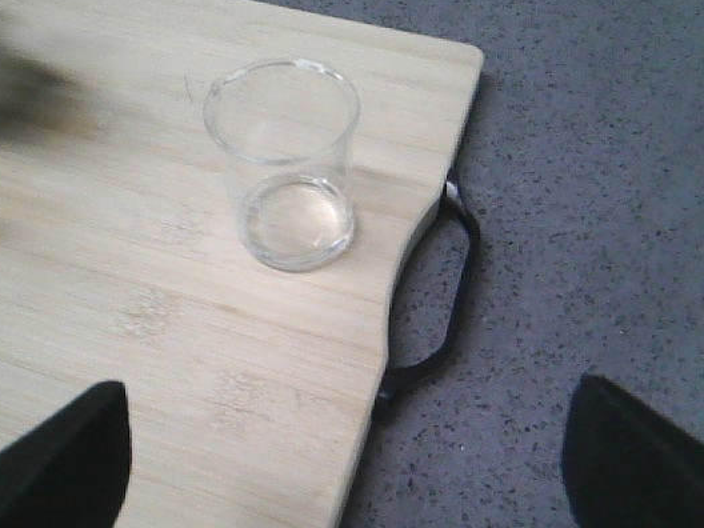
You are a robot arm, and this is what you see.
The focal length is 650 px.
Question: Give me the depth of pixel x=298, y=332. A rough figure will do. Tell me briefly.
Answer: 225 mm from the camera.

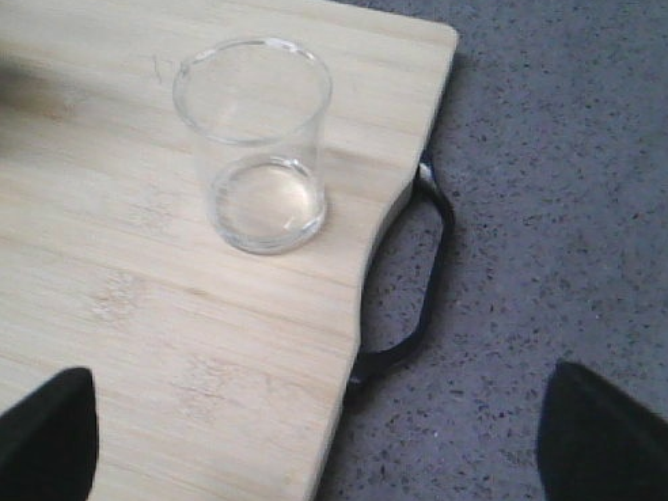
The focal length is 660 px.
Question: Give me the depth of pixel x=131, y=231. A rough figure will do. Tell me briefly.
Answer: 244 mm from the camera.

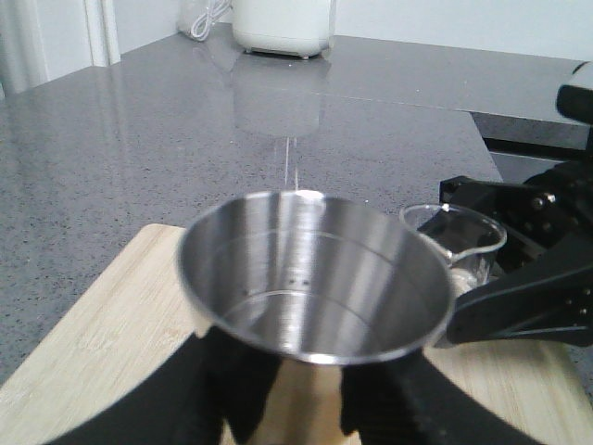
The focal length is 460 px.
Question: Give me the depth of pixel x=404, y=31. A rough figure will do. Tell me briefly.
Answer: 1203 mm from the camera.

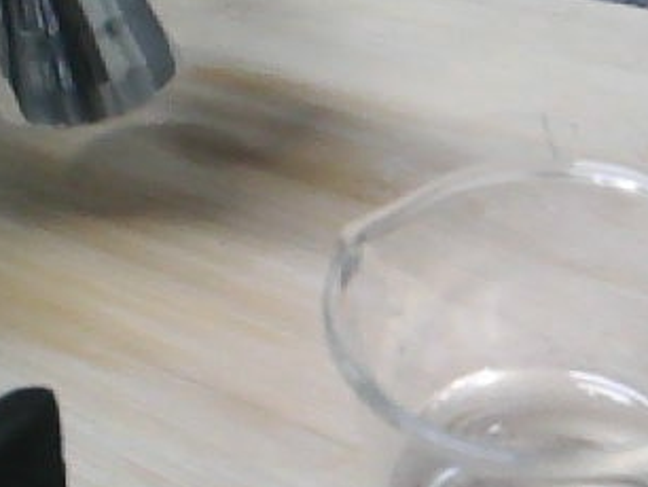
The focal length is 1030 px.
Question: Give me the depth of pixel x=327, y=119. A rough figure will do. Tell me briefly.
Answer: 264 mm from the camera.

